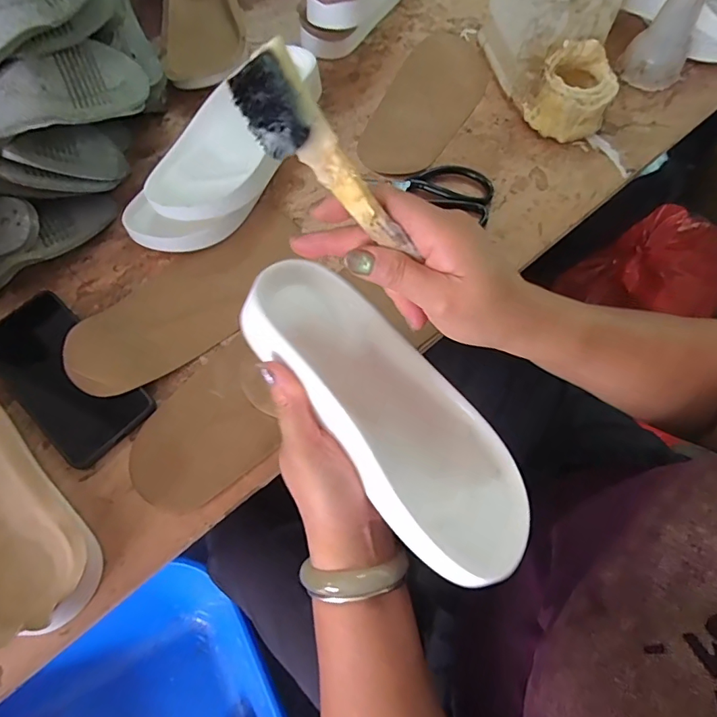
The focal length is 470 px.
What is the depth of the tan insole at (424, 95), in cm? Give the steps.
Edges: (467, 40), (384, 175)
True size across the line of sight ≈ 18.9 cm
Size in the image = √((467 − 384)² + (175 − 40)²) = 158 px
Depth = focal length × true size ÷ size in the image = 470 × 18.9 ÷ 158 = 56.2 cm
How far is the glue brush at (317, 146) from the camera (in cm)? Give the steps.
Edges: (274, 37), (417, 260)
True size across the line of sight ≈ 12.9 cm
Size in the image = √((417 − 274)² + (260 − 37)²) = 265 px
Depth = focal length × true size ÷ size in the image = 470 × 12.9 ÷ 265 = 22.9 cm
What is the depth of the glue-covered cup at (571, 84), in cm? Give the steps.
Edges: (598, 40), (549, 138)
True size across the line of sight ≈ 12.0 cm
Size in the image = √((598 − 549)² + (138 − 40)²) = 110 px
Depth = focal length × true size ÷ size in the image = 470 × 12.0 ÷ 110 = 51.3 cm
